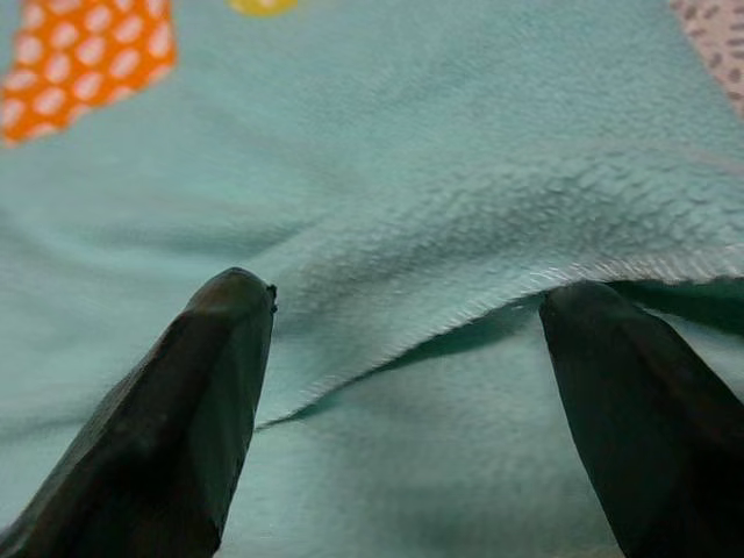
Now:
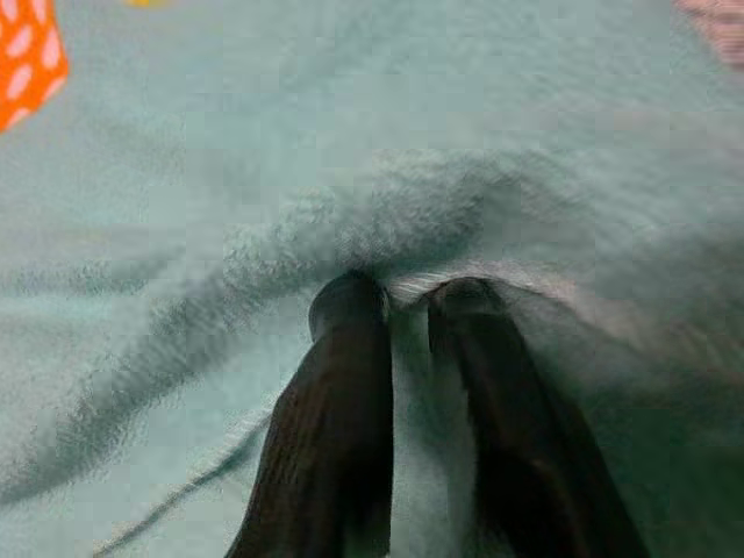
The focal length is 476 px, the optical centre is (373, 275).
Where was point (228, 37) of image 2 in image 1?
[332, 55]
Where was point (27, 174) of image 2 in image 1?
[130, 144]
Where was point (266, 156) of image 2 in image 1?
[360, 157]
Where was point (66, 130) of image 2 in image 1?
[171, 112]
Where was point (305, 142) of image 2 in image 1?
[396, 150]
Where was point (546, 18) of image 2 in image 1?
[612, 80]
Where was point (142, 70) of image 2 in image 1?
[248, 70]
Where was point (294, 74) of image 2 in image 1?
[391, 94]
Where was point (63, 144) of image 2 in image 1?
[167, 123]
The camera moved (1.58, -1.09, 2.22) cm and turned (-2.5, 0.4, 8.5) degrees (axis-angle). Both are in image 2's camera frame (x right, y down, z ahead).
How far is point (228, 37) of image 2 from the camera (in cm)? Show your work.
Match in image 1: (332, 55)
Lens distortion: small
With the camera's turn undone = (332, 55) rotated by (2.5, -0.4, -8.5) degrees = (293, 38)
Parallax in x = 293 - 228 = 65 px
Pixels from centre = 293 - 373 = -80 px
Depth = (focal length * move right - pixels from centre * move ahead) / parallax = (476 * 1.58 - (-80) * 2.22) / 65 = (752.08 - (-177.6)) / 65 = 929.68 / 65 = 14.3 cm
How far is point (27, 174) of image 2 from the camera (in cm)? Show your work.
Match in image 1: (130, 144)
Lens distortion: small
With the camera's turn undone = (130, 144) rotated by (2.5, -0.4, -8.5) degrees = (104, 159)
Parallax in x = 104 - 27 = 77 px
Pixels from centre = 104 - 373 = -269 px
Depth = (focal length * move right - pixels from centre * move ahead) / parallax = (476 * 1.58 - (-269) * 2.22) / 77 = (752.08 - (-597.18)) / 77 = 1349.26 / 77 = 17.5 cm
